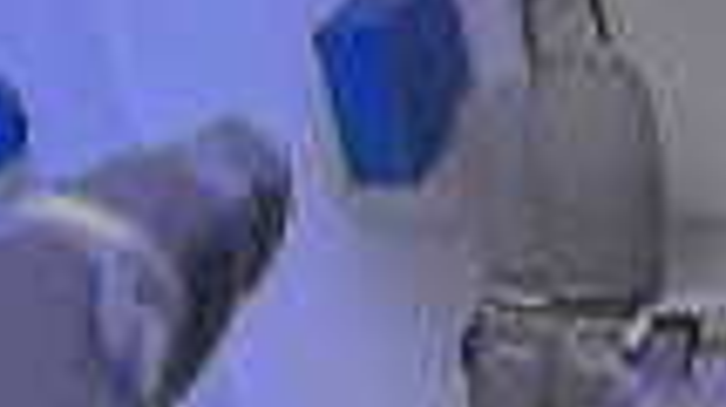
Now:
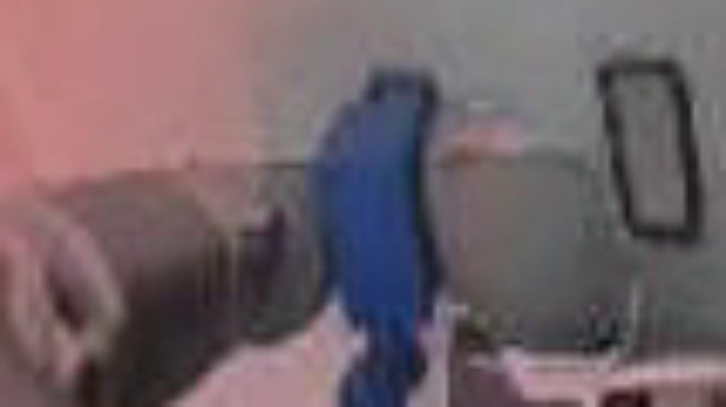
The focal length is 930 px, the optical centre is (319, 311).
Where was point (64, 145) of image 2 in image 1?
[171, 94]
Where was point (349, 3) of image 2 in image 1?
out of view
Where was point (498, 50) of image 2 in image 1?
out of view
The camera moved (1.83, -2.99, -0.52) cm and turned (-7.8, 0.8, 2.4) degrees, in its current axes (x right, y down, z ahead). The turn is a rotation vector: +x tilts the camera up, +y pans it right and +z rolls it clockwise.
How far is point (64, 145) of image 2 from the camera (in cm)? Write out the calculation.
In image 1: (171, 94)
Lens distortion: too large to triangulate
Depth by eye ≈ 18.3 cm
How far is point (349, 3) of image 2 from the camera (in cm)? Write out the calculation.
In image 1: out of view, so can't triangulate
Depth by eye ≈ 12.2 cm
